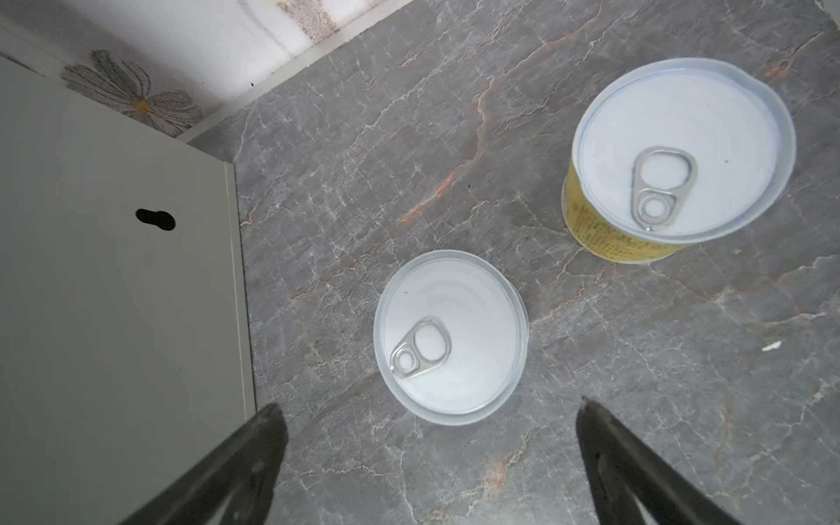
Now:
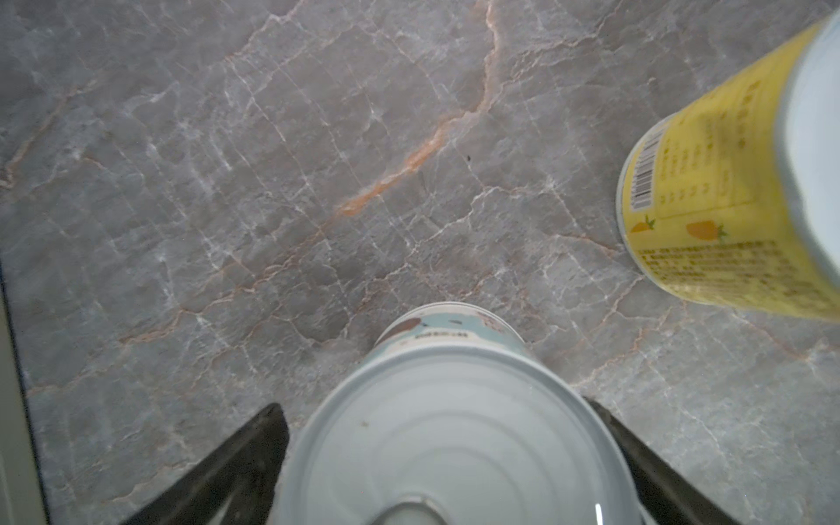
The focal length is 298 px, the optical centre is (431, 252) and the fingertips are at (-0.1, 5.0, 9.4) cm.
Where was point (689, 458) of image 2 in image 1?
[625, 372]
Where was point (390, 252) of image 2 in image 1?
[425, 243]
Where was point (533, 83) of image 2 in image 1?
[506, 139]
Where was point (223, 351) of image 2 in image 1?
[338, 302]
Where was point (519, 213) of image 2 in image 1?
[499, 215]
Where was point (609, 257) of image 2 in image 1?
[558, 237]
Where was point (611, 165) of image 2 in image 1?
[557, 180]
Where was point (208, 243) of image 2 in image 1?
[333, 244]
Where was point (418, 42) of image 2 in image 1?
[440, 126]
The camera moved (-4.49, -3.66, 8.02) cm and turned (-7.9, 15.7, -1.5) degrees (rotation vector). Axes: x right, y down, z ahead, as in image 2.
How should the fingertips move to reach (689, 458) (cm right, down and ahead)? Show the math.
In image 1: (625, 372)
Lens distortion: small
With the camera's turn undone = (625, 372) rotated by (7.9, -15.7, 1.5) degrees = (517, 318)
Shift in x = 517 - 689 = -172 px
Pixels from centre = 517 - 431 = 86 px
Depth = (focal length × move right - pixels from centre × move ahead) / shift = (298 × (-4.49) - 86 × 8.02) / (-172) = (-1338.02 - 689.72) / (-172) = -2027.74 / (-172) = 11.8 cm
Right of the camera ≈ 10.3 cm
Down from the camera ≈ 7.7 cm
Offset = (right, down, depth) - fingertips = (10.3, 7.7, 11.8) - (-0.1, 5.0, 9.4) = (10.4, 2.7, 2.4) cm
Between the fingers? no
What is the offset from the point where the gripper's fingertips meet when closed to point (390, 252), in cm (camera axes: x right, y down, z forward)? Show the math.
In image 1: (425, 243)
Lens distortion: small
With the camera's turn undone = (425, 243) rotated by (7.9, -15.7, 1.5) degrees = (341, 199)
Shift in y = 199 - 252 = -53 px
Pixels from centre = 199 - 252 = -53 px
Depth = (focal length × move down - pixels from centre × move ahead) / shift = (298 × (-3.66) - (-53) × 8.02) / (-53) = (-1090.68 - (-425.06)) / (-53) = -665.62 / (-53) = 12.6 cm
Right of the camera = (x - centre x) × depth / focal length = (390 - 431) × 12.6 / 298 = -1.7 cm
Down from the camera = (y - centre y) × depth / focal length = (252 - 252) × 12.6 / 298 = 0.0 cm
Offset = (right, down, depth) - fingertips = (-1.7, 0.0, 12.6) - (-0.1, 5.0, 9.4) = (-1.6, -5.0, 3.2) cm
Between the fingers? no
